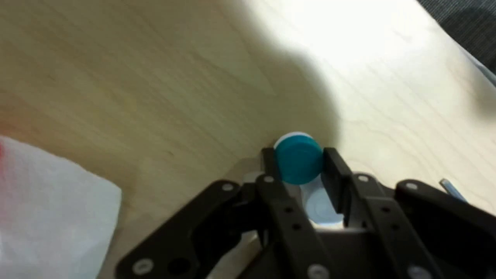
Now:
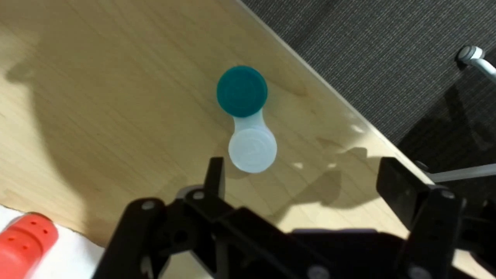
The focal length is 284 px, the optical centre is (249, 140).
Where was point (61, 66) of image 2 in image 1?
out of view
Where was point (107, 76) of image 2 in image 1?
out of view
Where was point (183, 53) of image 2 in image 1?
out of view
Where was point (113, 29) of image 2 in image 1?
out of view
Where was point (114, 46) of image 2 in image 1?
out of view
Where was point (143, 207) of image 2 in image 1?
on the gripper
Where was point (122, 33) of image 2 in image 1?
out of view
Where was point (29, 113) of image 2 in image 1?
out of view
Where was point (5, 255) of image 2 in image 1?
out of view
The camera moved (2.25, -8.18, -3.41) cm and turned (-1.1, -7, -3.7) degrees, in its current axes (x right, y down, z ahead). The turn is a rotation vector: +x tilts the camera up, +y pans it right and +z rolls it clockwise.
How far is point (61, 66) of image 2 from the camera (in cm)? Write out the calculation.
Same point in image 1: out of view, so can't triangulate
Depth ~ 18.5 cm
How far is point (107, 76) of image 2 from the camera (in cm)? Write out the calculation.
Same point in image 1: out of view, so can't triangulate
Depth ~ 18.3 cm
